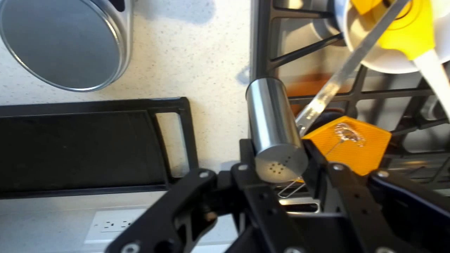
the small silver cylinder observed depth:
16.2 cm
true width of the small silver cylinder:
2.8 cm
